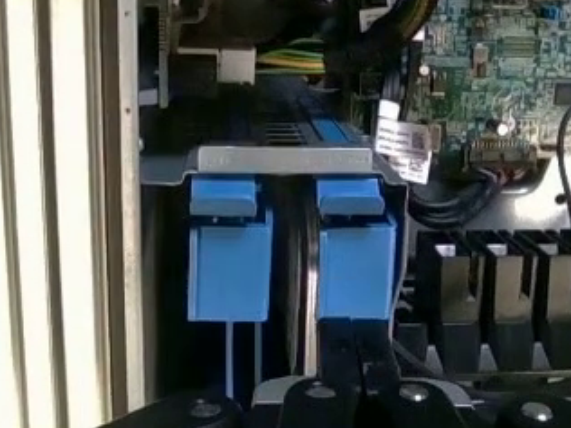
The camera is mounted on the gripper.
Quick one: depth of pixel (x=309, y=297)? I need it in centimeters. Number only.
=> 19.8
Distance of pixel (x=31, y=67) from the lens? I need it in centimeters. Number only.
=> 32.4
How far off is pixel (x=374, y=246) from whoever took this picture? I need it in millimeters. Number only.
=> 190
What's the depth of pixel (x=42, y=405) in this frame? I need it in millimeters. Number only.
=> 375
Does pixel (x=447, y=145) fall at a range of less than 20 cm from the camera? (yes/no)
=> No
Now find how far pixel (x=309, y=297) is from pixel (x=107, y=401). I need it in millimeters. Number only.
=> 217
